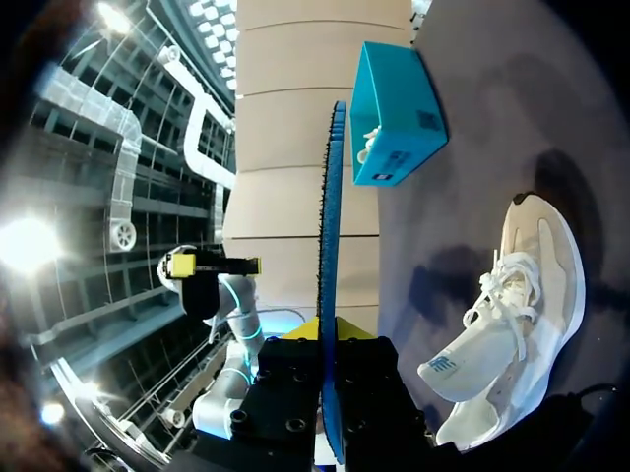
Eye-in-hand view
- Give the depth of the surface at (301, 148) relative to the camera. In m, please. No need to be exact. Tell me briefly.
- The depth is 1.8m.
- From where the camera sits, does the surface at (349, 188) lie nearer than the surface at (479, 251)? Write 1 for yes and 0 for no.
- 0
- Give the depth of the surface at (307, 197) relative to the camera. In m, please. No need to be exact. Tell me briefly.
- It's roughly 1.7m from the lens.
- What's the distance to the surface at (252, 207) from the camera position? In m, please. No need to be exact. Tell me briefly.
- Somewhere near 1.7m.
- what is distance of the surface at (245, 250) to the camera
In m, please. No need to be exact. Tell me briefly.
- It's 1.7m away.
